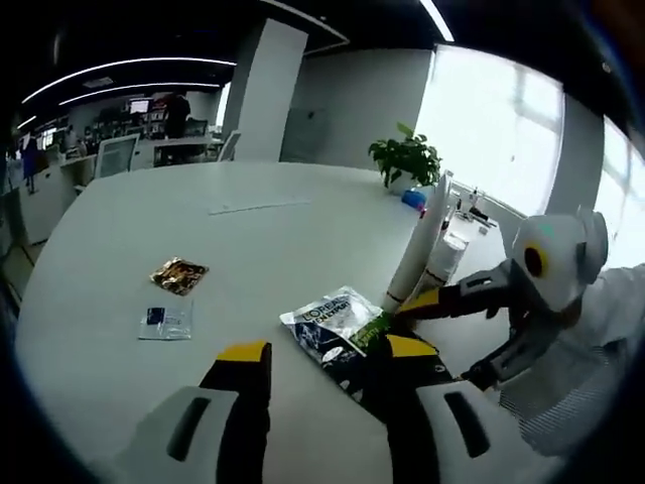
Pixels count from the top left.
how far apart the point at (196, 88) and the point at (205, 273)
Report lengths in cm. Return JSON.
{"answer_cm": 589.5}

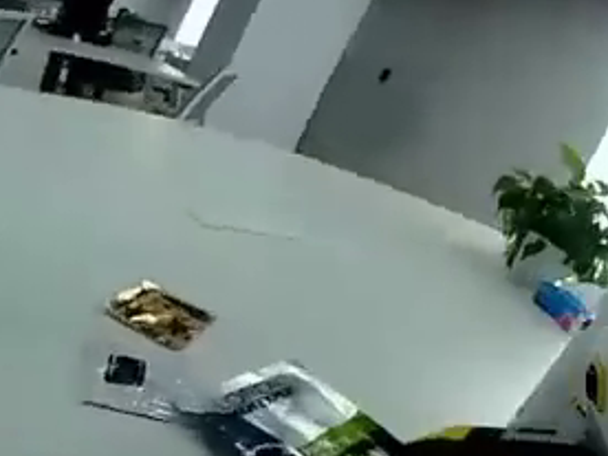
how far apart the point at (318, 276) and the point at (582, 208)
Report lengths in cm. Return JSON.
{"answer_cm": 80.5}

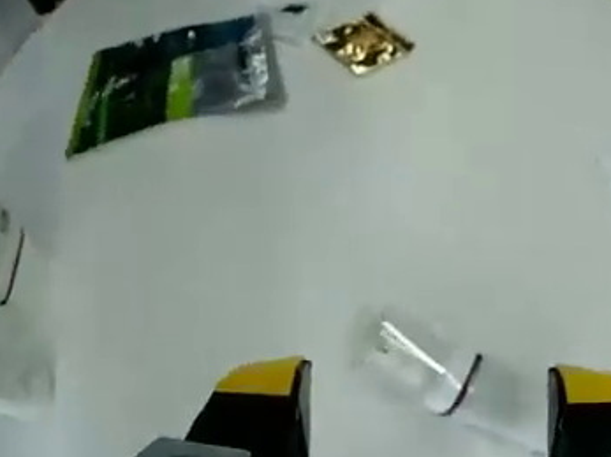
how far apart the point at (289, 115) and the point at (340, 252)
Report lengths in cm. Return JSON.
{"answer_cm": 9.7}

